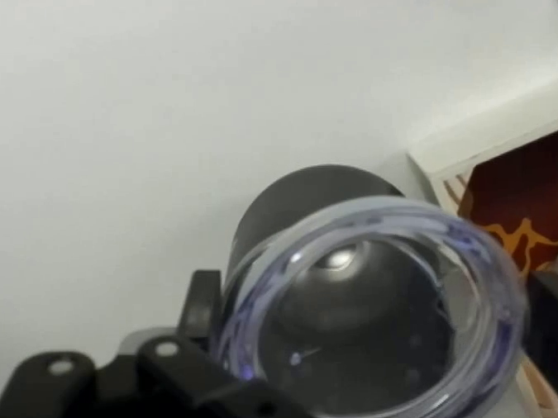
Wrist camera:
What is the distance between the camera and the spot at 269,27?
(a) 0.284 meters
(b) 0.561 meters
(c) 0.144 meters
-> a
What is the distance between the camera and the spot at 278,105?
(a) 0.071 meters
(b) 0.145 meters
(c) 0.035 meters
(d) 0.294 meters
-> d
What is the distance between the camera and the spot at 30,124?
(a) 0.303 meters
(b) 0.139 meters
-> a
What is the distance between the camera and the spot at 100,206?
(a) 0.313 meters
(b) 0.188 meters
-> a
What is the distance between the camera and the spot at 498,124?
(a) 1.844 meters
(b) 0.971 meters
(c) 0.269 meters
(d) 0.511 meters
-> c
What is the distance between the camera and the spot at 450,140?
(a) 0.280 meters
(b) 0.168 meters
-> a
